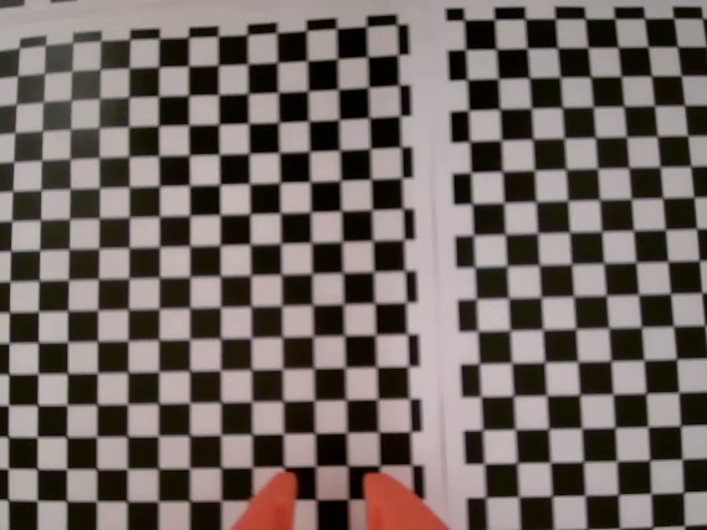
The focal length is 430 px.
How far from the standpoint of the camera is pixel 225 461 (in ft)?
0.33

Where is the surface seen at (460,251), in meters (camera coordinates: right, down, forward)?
(0.025, -0.003, 0.103)

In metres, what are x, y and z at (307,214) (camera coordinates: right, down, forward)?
(-0.011, -0.012, 0.103)

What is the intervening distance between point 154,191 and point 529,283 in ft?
0.30

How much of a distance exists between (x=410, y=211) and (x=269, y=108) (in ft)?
0.14

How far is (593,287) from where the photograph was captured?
0.10 metres

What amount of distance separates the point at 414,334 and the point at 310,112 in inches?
2.31

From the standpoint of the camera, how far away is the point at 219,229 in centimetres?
10.3

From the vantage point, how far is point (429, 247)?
103 mm

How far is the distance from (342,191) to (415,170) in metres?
0.02

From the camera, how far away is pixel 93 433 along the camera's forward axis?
3.96 inches

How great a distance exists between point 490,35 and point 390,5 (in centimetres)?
2.5

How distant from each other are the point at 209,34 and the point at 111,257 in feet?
0.19

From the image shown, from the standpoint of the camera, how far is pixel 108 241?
103 mm

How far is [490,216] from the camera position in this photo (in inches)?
4.06

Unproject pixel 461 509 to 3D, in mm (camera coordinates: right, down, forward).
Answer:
(25, 57, 100)

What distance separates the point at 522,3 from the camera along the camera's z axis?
0.348 feet

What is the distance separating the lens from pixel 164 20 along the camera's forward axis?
0.11m
